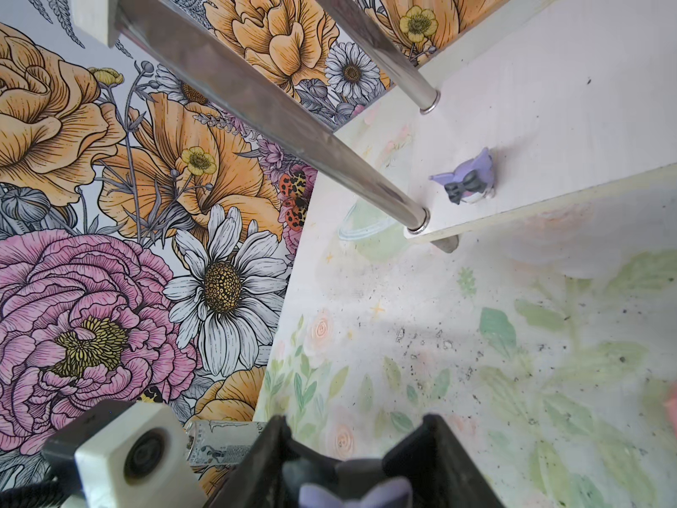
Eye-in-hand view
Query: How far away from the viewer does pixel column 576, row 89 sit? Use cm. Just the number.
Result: 22.1
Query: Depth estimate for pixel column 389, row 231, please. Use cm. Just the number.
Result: 44.9
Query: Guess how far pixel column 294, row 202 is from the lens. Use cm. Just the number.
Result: 76.5
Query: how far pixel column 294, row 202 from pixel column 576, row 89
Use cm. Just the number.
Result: 62.3
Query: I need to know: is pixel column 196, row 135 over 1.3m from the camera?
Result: no
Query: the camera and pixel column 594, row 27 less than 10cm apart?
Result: no
